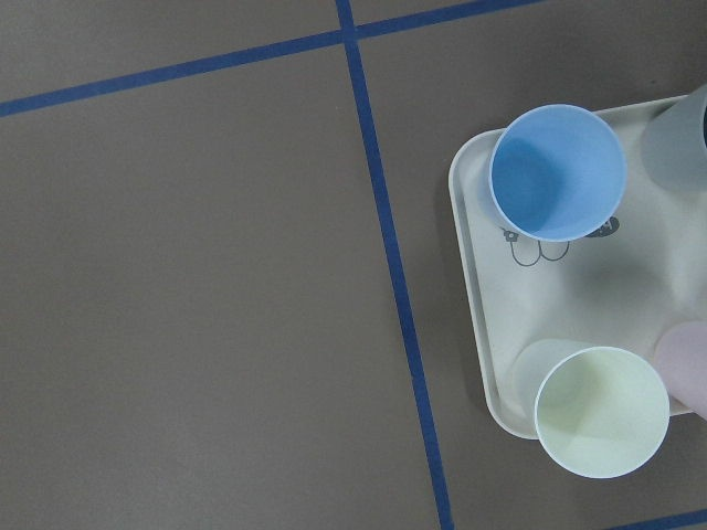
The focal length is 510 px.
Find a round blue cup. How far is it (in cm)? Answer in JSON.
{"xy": [558, 170], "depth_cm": 35.3}
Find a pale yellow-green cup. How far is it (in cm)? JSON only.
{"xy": [602, 410], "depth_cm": 34.3}
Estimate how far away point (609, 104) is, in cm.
37.2
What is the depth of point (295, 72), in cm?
37.4
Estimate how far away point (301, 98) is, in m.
0.38
